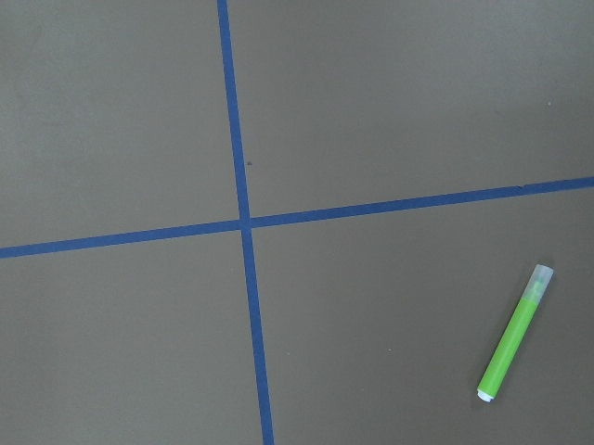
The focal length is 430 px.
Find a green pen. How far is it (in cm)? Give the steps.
Position in the image: (515, 333)
Opposite edges: (482, 400), (546, 266)
Span in the image = sqrt((546 - 482)^2 + (400 - 266)^2) = 148 px
Real span ≈ 13.7 cm
Depth = focal length * real span / span in the image = 430 * 13.7 / 148 = 39.8 cm
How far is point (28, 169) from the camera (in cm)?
43.6
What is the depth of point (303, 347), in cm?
40.9
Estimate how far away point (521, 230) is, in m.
0.415
